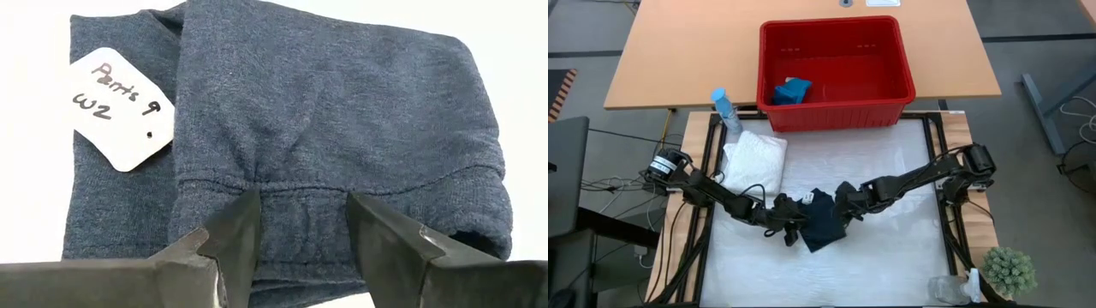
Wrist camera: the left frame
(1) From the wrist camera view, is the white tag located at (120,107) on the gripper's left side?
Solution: Yes
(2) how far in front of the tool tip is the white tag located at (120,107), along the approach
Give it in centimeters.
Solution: 3.5 centimeters
